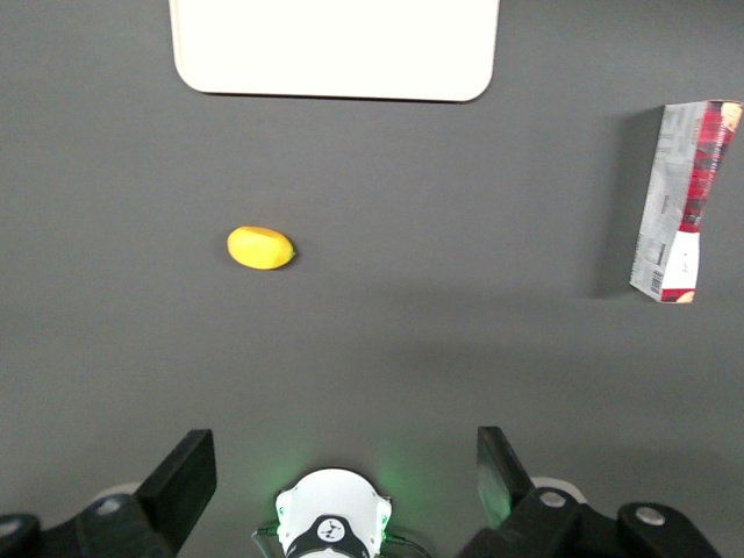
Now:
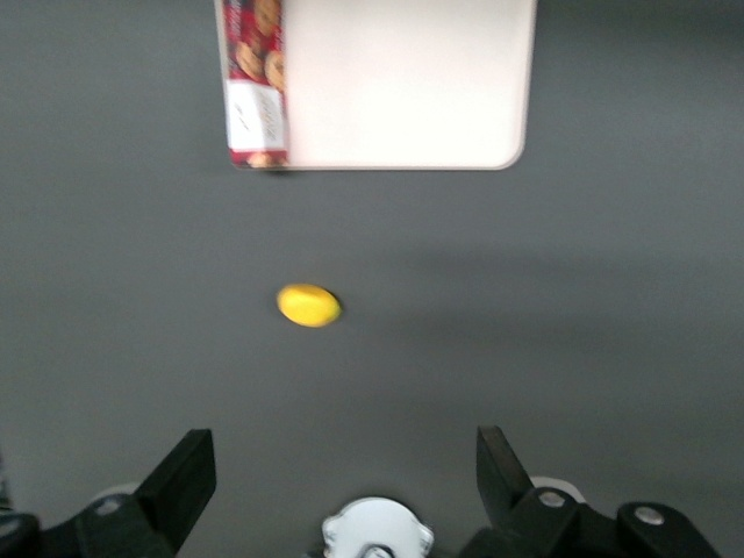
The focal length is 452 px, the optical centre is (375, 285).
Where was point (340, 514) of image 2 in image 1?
[294, 487]
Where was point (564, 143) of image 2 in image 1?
[531, 76]
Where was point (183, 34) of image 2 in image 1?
out of view
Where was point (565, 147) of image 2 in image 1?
[533, 80]
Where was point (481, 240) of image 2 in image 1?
[445, 179]
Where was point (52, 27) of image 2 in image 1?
out of view
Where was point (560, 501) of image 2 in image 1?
on the gripper
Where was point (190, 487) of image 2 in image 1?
on the gripper
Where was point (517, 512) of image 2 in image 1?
on the gripper
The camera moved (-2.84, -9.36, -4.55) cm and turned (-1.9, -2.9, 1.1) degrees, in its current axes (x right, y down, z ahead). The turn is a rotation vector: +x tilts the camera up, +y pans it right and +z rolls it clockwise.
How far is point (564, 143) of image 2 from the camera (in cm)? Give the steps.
Same point in image 1: (531, 76)
Lens distortion: small
Without the rotation = (531, 76) rotated by (1.9, 2.9, -1.1) degrees = (556, 50)
Shift in y = 50 - 143 = -93 px
Pixels from centre = 50 - 285 = -235 px
Depth = (focal length × move down - pixels from centre × move ahead) / shift = (452 × (-9.36) - (-235) × (-4.55)) / (-93) = (-4230.72 - 1069.25) / (-93) = -5299.97 / (-93) = 57.0 cm
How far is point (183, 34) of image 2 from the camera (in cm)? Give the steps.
Same point in image 1: out of view, so can't triangulate
Depth by eye ≈ 53.7 cm
